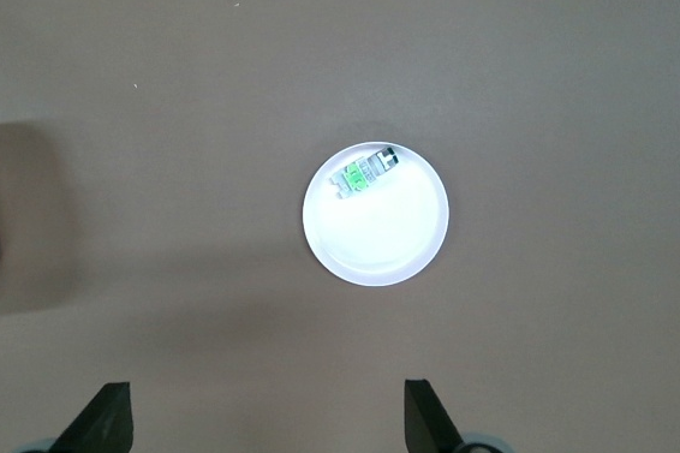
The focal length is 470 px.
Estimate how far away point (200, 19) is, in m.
0.593
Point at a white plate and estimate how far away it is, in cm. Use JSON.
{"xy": [374, 237], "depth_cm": 60.8}
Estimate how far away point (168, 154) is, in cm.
61.3
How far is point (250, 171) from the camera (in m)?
0.610
